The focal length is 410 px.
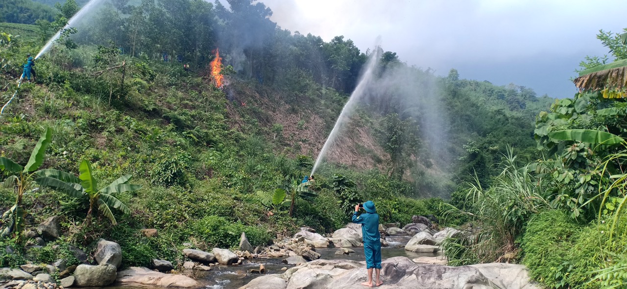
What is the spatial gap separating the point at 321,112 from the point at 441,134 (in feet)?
59.2

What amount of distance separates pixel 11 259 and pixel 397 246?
13.5 metres

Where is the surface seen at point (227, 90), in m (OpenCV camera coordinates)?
(-7.46, -4.67, 35.28)

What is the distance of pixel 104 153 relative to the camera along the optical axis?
16047mm

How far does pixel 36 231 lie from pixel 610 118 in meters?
12.6

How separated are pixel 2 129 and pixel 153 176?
5.09 meters

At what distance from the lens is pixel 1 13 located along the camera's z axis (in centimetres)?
4709

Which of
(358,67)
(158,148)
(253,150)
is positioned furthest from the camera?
(358,67)

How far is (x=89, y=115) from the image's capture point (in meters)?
18.0

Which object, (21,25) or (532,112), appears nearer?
(21,25)

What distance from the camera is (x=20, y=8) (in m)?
54.9

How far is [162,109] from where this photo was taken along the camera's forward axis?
24.3m

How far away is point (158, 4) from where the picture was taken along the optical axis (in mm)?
36375

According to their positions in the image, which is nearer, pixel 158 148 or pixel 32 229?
pixel 32 229

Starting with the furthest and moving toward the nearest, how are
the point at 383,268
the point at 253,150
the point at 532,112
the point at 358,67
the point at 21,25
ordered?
the point at 532,112
the point at 358,67
the point at 21,25
the point at 253,150
the point at 383,268

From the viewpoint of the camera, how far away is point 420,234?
17141 millimetres

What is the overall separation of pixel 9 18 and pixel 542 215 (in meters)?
64.6

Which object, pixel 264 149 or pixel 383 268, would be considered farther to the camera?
pixel 264 149

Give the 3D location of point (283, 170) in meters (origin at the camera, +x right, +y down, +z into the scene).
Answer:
(-1.72, 1.47, 23.33)

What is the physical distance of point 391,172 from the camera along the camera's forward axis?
110 feet

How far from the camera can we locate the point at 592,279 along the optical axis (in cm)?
504

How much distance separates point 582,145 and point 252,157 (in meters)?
18.0

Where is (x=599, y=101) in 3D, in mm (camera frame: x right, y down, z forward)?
(5859, -887, 8367)
